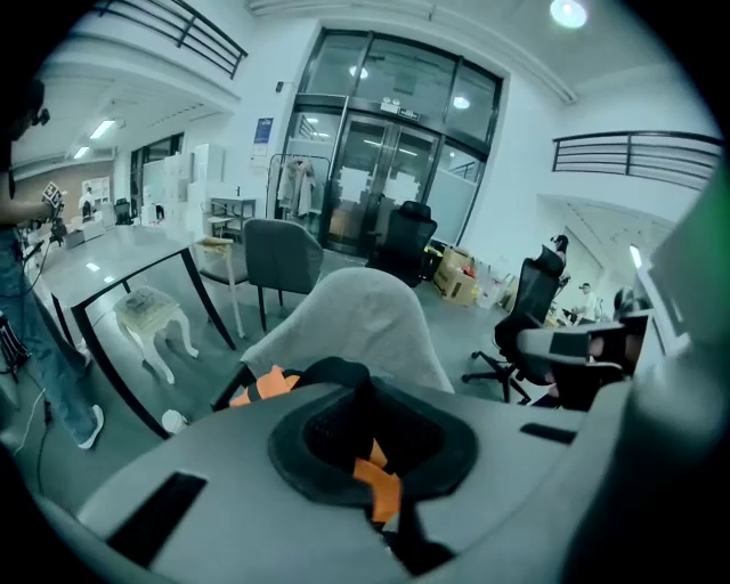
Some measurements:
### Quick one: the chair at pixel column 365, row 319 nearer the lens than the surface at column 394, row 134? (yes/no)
Yes

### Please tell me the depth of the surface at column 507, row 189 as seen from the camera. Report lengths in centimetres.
218.4

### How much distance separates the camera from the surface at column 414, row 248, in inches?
69.5

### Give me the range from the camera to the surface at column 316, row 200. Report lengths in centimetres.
266.0

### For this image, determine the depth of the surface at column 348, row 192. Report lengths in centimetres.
268.8

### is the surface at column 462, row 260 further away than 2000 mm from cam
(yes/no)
Yes

